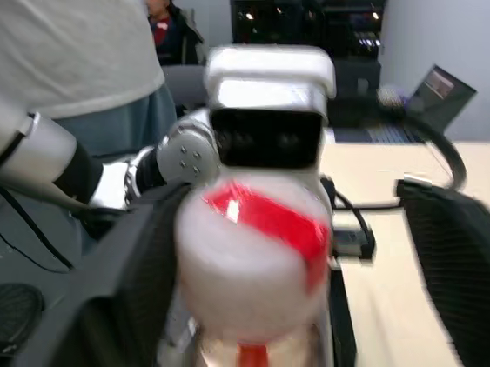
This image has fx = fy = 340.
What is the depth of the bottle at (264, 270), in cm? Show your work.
Actual span ≈ 3.8 cm
Edge pixels: (179, 270), (327, 270)
Apparent span = 327 − 179 = 148 px
Distance = focal length × actual span ÷ apparent span = 340 × 3.8 ÷ 148 = 8.7 cm
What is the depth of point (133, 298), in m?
0.062
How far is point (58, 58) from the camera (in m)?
0.566
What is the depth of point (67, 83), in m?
0.586
